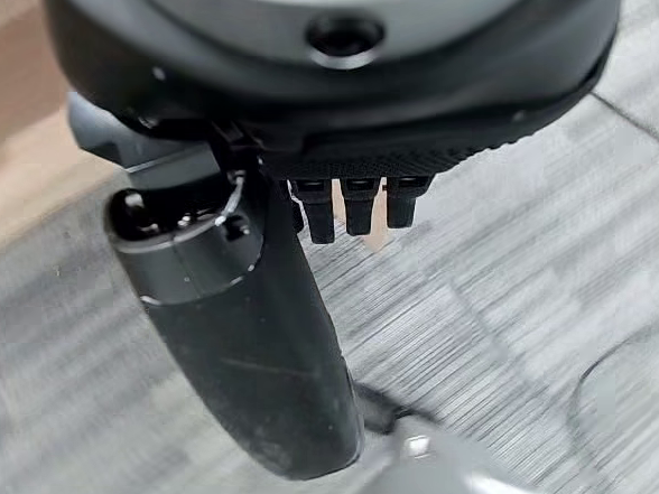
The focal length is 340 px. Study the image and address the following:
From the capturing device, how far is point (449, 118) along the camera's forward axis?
0.186 ft

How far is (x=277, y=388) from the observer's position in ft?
0.295

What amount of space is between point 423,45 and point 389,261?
0.493 meters

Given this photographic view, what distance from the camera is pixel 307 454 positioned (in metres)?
0.109

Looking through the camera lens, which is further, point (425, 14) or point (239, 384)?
point (239, 384)

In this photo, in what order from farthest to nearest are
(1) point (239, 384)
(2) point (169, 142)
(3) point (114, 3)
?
(1) point (239, 384) > (2) point (169, 142) > (3) point (114, 3)

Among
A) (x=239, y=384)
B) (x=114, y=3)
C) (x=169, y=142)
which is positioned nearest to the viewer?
(x=114, y=3)

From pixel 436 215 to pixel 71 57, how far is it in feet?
1.783

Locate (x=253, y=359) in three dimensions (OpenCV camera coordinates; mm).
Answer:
(-19, 28, 84)

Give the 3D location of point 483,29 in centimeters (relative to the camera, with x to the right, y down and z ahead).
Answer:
(2.1, -2.9, 4.7)

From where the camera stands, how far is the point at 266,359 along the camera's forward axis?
85 mm

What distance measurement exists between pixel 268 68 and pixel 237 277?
0.134 feet

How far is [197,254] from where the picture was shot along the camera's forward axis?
68 mm

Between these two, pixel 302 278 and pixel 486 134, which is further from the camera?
pixel 302 278

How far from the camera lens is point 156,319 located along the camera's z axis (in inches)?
3.06

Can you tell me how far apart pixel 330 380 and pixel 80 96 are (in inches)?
3.56

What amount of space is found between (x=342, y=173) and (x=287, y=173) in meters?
0.012

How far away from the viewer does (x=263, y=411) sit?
0.306ft

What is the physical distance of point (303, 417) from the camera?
99 mm

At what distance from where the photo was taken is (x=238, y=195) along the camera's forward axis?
6.8 cm

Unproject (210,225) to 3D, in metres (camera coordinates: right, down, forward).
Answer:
(-0.023, -0.004, 0.066)

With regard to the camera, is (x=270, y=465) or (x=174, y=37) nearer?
(x=174, y=37)

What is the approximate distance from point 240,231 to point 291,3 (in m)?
0.040
